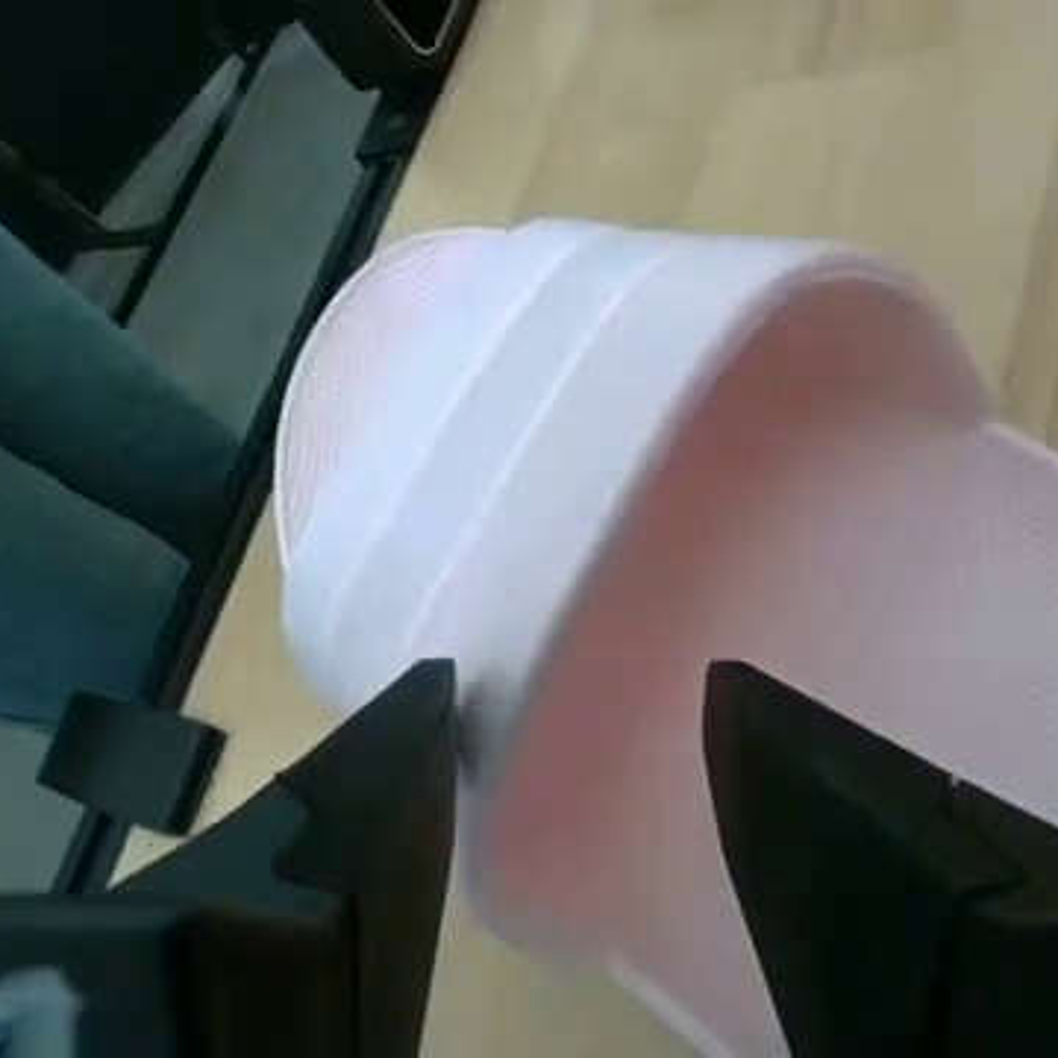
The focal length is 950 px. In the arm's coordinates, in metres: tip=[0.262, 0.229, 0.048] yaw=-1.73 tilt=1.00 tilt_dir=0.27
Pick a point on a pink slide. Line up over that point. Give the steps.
Pink slide: pixel (653, 459)
Spot straight below the gripper: (578, 695)
Error right in the picture: about 0.014 m
Error up in the picture: about 0.024 m
Picture right, in the arm's axes = (cos(yaw), sin(yaw)) = (cos(-1.73), sin(-1.73)) = (-0.159, -0.987)
Picture up, in the arm's axes = (-sin(yaw), cos(yaw)) = (0.987, -0.159)
Move = error right * picture right + error up * picture up = 0.014 * (-0.159, -0.987) + 0.024 * (0.987, -0.159) = (0.021, -0.018) m
Target = tip + move = (0.262, 0.229) + (0.021, -0.018) = (0.283, 0.211) m
Distance to move = sqrt(0.021^2 + (-0.018)^2) = 0.028 m
Already lined up (within 0.02 m)? 0.028 >= 0.02, so no
